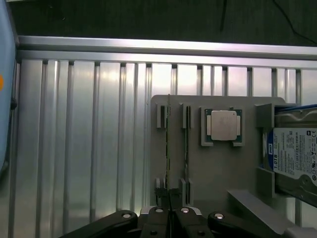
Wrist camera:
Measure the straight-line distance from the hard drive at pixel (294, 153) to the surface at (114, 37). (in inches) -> 45.0
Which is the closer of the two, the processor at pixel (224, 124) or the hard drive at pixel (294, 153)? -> hard drive
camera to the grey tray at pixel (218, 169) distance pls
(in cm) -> 29.2
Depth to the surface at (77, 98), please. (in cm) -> 29.6
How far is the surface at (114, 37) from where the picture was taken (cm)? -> 114.7
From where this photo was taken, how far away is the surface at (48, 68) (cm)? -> 29.5
